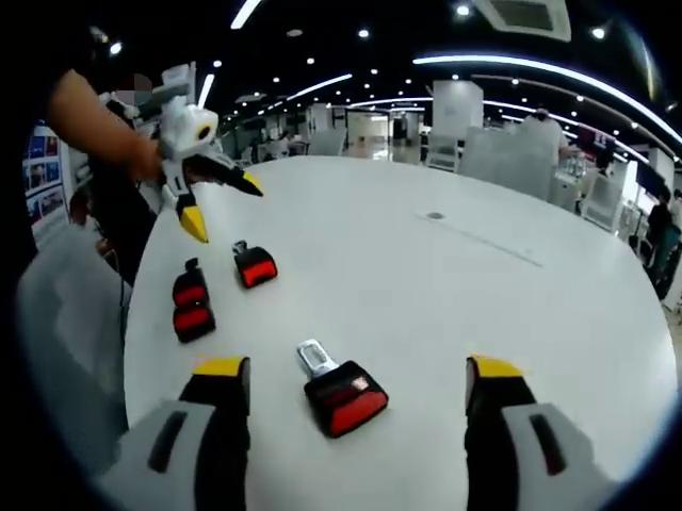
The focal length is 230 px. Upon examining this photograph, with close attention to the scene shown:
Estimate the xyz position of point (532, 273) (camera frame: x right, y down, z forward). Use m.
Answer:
(0.303, 0.020, 0.279)

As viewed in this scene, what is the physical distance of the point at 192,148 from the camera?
0.222 metres

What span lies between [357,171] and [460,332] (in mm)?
854

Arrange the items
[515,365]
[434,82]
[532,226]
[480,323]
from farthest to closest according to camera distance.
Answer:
[434,82] → [532,226] → [480,323] → [515,365]

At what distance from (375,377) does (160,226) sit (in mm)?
801

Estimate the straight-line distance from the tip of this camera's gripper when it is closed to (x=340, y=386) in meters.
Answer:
0.030

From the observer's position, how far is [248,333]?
0.217 meters

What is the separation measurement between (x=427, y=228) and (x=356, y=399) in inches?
14.19

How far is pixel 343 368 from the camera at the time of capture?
0.153 m

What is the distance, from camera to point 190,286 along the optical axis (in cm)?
23.6

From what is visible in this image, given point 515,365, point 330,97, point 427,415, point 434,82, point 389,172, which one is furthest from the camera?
point 330,97

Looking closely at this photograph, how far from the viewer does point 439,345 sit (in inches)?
7.72

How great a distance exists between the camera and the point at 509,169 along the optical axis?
0.713 metres

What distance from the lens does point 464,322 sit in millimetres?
217

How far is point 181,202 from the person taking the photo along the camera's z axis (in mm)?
212

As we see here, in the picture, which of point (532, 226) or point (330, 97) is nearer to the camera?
point (532, 226)

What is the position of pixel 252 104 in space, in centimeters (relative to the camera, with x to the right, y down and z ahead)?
(-273.0, -445.2, 483.5)

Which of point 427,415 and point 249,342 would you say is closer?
point 427,415

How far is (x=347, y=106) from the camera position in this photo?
5.645 m

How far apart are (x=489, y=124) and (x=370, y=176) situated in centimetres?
620.5

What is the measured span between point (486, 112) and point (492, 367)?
6961 mm

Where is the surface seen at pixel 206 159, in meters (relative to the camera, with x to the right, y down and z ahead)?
(-0.208, -0.150, 0.257)

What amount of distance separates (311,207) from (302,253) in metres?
0.232

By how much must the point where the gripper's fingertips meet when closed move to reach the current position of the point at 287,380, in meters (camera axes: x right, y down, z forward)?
(-0.057, 0.043, 0.047)

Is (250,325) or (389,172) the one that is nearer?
(250,325)

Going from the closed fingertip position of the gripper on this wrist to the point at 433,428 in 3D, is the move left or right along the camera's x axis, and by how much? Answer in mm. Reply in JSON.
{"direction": "right", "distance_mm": 61}

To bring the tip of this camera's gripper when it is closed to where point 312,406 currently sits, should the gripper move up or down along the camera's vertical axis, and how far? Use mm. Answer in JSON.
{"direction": "down", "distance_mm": 55}
